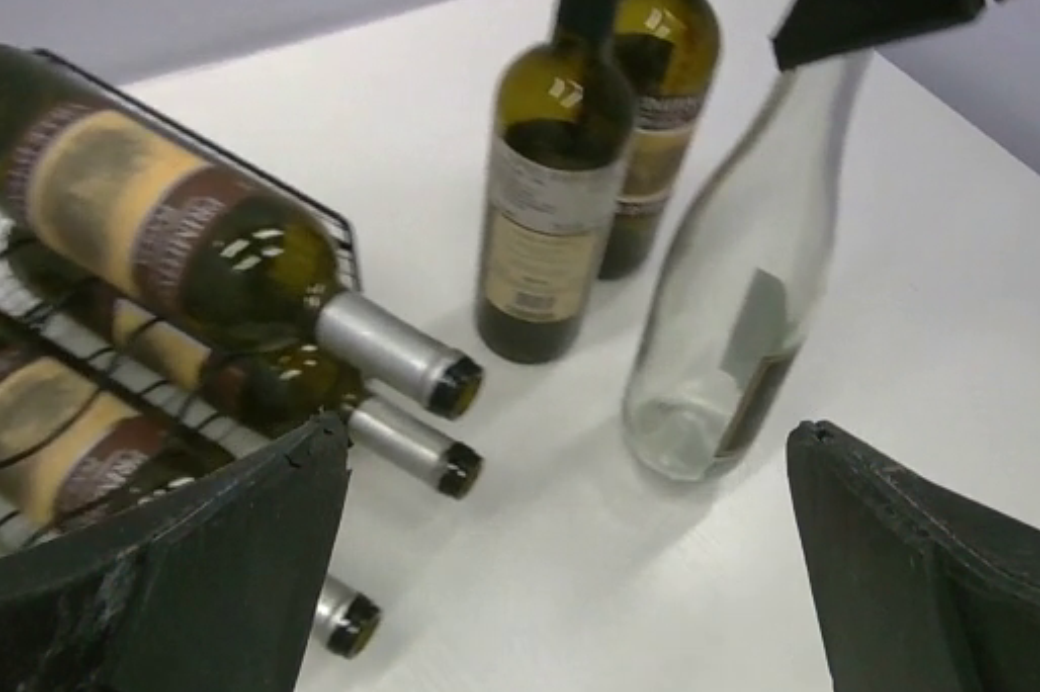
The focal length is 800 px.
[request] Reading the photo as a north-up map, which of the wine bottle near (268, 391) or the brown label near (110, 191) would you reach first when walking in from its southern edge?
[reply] The wine bottle.
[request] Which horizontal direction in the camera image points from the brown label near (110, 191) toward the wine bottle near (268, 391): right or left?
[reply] Right.
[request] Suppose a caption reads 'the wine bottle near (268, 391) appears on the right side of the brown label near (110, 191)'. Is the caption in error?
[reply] No.
